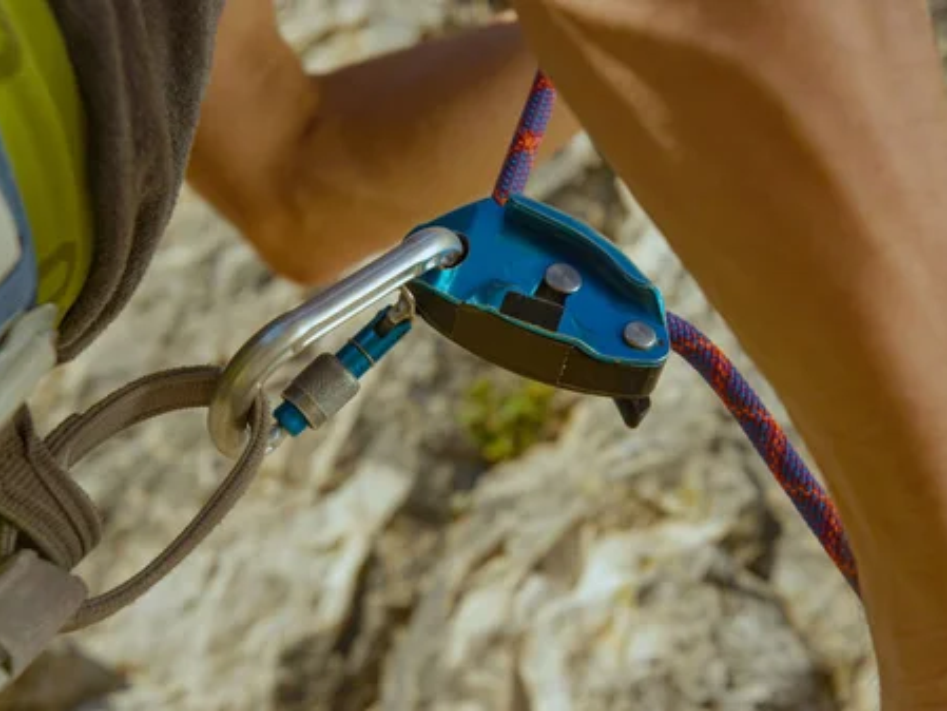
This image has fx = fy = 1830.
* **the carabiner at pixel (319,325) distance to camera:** 0.625 m
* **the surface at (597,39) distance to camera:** 0.573 m
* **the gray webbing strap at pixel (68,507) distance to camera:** 0.611 m
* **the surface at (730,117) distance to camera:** 0.564 m
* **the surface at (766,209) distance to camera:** 0.573 m
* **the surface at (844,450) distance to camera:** 0.612 m
